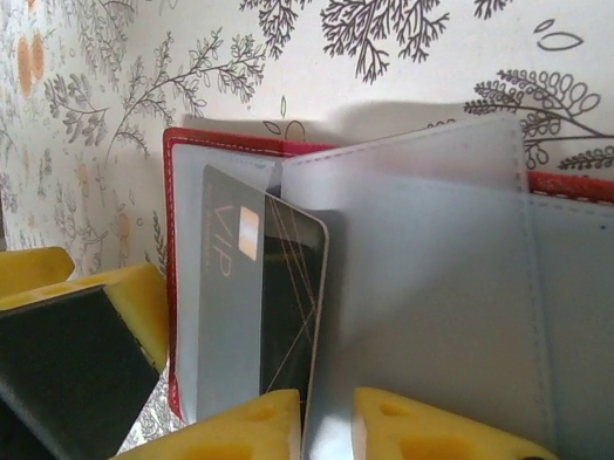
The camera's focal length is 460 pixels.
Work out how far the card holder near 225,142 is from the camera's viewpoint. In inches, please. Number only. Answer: 5.2
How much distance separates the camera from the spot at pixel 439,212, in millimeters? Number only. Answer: 81
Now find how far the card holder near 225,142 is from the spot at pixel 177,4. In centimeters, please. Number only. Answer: 5.5
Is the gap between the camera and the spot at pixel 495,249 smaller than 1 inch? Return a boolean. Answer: false
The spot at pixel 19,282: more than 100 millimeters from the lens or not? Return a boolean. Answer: true
